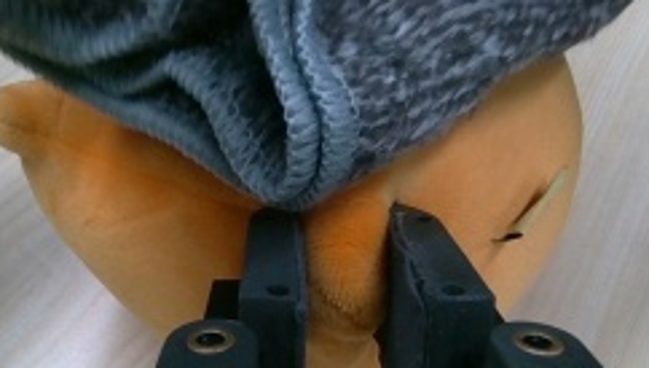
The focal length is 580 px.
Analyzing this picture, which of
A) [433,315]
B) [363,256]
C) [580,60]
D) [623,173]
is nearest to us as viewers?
[433,315]

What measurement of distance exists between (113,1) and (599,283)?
0.191 m

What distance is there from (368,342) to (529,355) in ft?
0.117

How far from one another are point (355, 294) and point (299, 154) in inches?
0.95

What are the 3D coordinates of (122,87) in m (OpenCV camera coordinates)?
(-0.034, -0.016, 0.098)

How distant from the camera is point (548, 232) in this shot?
0.444 feet

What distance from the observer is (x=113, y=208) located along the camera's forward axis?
0.115 meters

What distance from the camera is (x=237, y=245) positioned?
10.9 centimetres

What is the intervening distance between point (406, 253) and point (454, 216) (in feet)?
0.085

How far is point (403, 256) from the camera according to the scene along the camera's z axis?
0.284ft

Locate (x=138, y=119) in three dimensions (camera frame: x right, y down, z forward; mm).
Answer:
(-33, -11, 101)

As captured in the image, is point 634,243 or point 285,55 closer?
point 285,55

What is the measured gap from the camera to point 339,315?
94mm

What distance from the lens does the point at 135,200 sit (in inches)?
4.42

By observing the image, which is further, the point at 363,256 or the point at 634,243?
the point at 634,243

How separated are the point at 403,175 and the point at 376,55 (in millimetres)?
21

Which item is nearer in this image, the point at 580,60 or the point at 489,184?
the point at 489,184

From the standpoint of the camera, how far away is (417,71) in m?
0.097

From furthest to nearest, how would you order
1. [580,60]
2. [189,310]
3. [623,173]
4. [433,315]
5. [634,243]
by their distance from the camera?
1. [580,60]
2. [623,173]
3. [634,243]
4. [189,310]
5. [433,315]

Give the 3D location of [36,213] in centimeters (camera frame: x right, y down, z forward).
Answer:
(-10.7, 1.1, 20.9)

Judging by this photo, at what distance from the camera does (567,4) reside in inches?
4.21

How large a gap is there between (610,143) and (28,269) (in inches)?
9.63

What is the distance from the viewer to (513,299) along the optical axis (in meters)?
0.149
